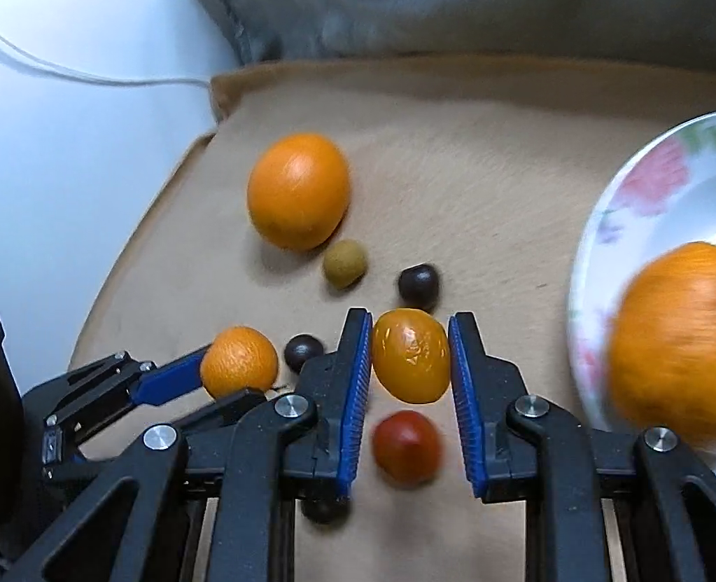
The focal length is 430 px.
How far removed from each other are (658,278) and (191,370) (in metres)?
0.200

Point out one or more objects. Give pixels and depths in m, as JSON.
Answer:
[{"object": "blurred orange", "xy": [698, 340], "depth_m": 0.090}, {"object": "glossy yellow-orange kumquat", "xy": [411, 354], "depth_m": 0.121}]

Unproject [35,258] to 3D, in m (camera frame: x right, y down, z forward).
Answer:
(-0.316, -0.014, 0.333)

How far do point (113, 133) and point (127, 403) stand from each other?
289 millimetres

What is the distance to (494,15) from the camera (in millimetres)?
192

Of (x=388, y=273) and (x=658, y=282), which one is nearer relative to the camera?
(x=658, y=282)

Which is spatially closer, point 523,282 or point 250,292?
point 523,282

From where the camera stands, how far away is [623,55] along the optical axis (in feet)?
0.567

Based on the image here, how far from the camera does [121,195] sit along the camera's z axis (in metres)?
0.385

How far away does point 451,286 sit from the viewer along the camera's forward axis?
0.216m

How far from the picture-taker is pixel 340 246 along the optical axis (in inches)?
9.53

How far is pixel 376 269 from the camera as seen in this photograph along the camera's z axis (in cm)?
24.6

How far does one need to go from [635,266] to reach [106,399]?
25.0 centimetres

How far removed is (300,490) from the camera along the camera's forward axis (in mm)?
75

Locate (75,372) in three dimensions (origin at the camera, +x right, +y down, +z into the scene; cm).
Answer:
(-16.3, 5.4, 20.8)

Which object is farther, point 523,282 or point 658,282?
point 523,282

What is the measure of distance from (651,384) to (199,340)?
281mm

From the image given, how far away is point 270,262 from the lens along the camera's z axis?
29.5 cm
